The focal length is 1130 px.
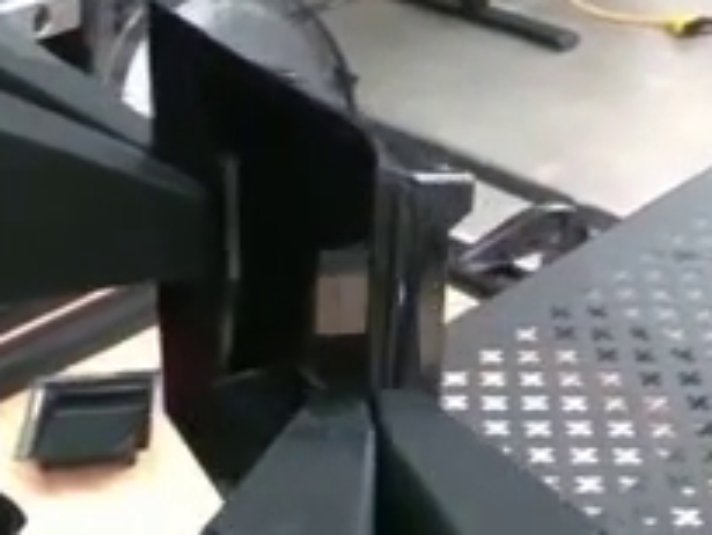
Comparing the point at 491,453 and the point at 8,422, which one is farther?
the point at 8,422

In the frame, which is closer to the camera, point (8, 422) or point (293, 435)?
point (293, 435)

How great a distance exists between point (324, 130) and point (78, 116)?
0.144 feet

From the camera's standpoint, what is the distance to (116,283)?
0.149 meters

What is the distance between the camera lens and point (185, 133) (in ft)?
0.479

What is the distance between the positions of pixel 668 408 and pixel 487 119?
2453mm

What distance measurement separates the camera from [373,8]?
3.455 m

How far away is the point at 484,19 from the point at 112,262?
3218 millimetres

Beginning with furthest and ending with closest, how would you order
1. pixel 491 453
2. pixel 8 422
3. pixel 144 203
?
pixel 8 422 > pixel 144 203 > pixel 491 453

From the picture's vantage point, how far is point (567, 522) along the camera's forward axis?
0.077m

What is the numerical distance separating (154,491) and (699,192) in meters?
0.266

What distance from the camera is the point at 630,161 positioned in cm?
251.6

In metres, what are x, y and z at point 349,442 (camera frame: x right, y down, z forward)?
(-0.001, 0.014, 0.091)

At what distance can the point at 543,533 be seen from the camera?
0.075m

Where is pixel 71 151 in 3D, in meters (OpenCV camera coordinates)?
(-0.037, -0.015, 0.142)

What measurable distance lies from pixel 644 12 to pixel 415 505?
10.757 ft

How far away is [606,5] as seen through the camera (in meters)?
3.261

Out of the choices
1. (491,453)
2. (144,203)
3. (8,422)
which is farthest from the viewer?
(8,422)

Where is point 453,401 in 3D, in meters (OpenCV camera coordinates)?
(0.028, 0.039, 0.334)

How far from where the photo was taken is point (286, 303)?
137 millimetres

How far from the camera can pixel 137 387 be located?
0.554 metres
